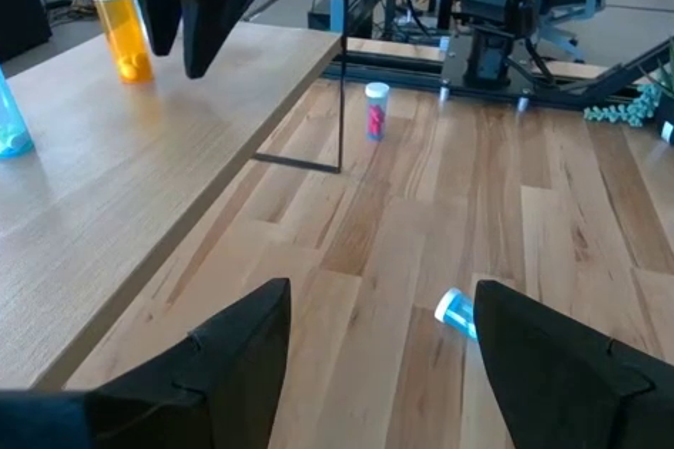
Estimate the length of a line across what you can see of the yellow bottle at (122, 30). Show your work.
True span ≈ 2.3 cm
Endpoints: (105, 34), (140, 26)
Span in pixels = √((140 - 105)² + (34 - 26)²) = 36 px
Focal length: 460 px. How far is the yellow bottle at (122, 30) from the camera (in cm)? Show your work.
Distance from the camera = focal length · true span / span in pixels = 460 · 2.3 / 36 = 29.4 cm
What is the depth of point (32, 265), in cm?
18.5
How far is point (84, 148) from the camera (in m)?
0.253
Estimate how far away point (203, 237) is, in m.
0.417
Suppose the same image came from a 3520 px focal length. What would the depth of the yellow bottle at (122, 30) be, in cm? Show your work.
Distance from the camera = focal length · true span / span in pixels = 3520 · 2.3 / 36 = 224.9 cm
